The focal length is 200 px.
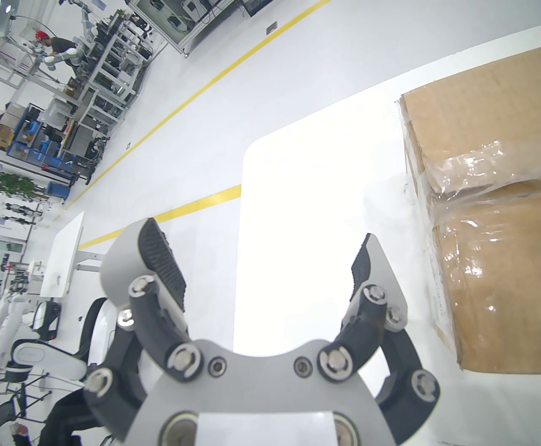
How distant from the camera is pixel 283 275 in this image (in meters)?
0.394

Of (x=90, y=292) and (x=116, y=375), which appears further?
(x=90, y=292)

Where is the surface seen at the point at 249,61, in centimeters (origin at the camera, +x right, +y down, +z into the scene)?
(-13.5, -153.7, 183.2)

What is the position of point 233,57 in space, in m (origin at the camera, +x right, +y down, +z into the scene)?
(-0.321, -1.740, 2.026)

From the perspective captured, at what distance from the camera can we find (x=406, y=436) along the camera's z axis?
0.167 feet

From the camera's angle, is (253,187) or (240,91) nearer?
(253,187)

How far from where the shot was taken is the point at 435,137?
162mm

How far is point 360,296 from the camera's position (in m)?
0.079

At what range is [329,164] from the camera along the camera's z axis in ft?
1.306

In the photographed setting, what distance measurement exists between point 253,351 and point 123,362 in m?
0.375

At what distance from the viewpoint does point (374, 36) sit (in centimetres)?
114.0

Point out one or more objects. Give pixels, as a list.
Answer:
- pale label [440,290]

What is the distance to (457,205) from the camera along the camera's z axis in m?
0.140

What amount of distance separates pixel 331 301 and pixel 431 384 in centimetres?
28.6

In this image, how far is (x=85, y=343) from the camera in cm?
144.1

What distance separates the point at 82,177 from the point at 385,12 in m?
5.513

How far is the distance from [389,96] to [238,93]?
1.760 metres

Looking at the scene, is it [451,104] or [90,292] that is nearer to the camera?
[451,104]
